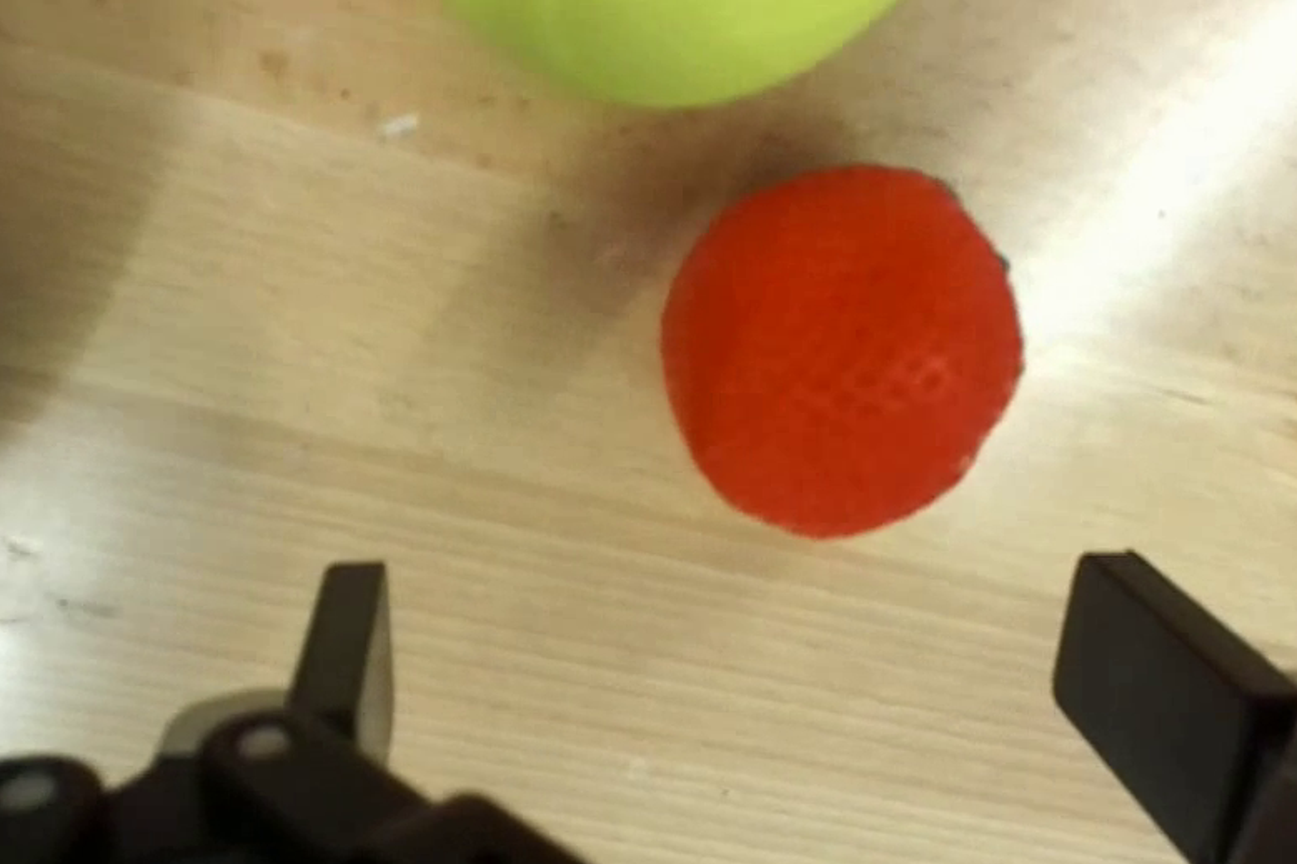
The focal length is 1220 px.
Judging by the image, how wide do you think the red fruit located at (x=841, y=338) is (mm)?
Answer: 40 mm
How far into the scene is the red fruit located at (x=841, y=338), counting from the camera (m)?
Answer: 0.132 m
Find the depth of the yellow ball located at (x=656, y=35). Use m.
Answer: 0.113 m
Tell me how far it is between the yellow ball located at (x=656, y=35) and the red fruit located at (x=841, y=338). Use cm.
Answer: 3.8 cm
